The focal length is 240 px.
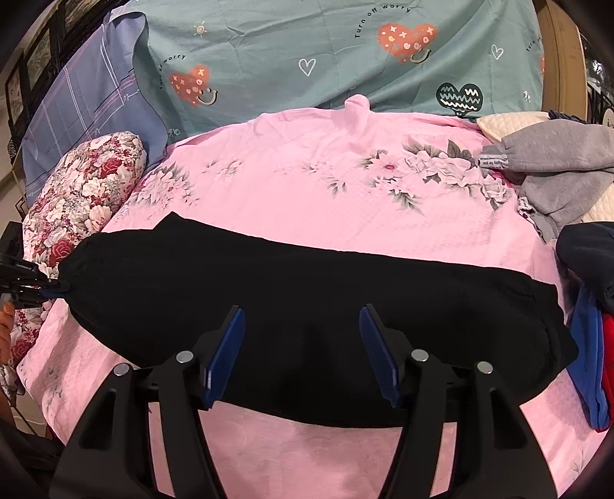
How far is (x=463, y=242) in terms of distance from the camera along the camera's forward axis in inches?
9.22

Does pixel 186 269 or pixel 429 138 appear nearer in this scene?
pixel 186 269

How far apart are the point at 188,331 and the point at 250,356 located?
70 millimetres

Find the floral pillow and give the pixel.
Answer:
(88, 191)

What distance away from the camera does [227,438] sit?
0.133 metres

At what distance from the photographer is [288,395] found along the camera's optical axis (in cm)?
15.2

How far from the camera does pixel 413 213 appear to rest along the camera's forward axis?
0.283 metres

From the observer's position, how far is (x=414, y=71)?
41.1cm

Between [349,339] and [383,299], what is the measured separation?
0.159 ft

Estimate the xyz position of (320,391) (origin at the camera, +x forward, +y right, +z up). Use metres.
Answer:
(0.151, 0.012, -0.104)

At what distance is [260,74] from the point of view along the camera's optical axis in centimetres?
47.4

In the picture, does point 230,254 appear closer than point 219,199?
Yes

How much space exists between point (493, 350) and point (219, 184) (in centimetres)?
48.4

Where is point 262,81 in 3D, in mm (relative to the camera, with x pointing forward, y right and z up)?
(487, -108, 432)

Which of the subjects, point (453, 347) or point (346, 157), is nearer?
point (453, 347)

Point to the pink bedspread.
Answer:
(307, 184)

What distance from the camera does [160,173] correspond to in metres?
0.529

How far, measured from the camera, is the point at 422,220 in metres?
0.271

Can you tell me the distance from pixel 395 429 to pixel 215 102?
75.8 centimetres

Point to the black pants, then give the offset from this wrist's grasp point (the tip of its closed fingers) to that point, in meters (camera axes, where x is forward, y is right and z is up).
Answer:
[307, 307], offset (0.074, 0.001, -0.014)
